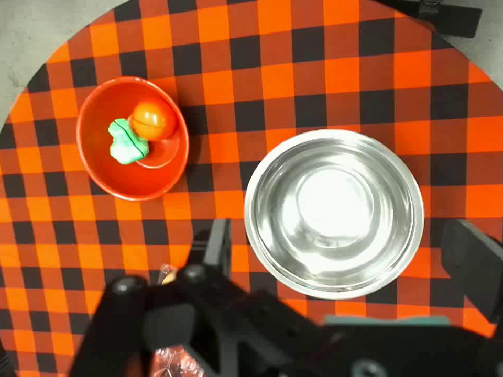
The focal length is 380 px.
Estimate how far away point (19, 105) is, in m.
0.593
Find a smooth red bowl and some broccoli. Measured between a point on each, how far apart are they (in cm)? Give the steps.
Smooth red bowl: at (110, 170), depth ≈ 53.0 cm
Broccoli: at (127, 142), depth ≈ 50.7 cm
Difference in the image plane ≈ 4.8 cm
Depth difference = 53.0 − 50.7 = 2.3 cm
Total distance = √(difference in the image plane² + depth difference²) = √(4.8² + 2.3²) = 5.3 cm
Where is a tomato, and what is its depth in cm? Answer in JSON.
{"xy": [154, 119], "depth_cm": 49.7}
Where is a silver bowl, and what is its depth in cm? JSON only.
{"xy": [334, 209], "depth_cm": 50.2}
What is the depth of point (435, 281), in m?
0.496
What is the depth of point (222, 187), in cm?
54.0
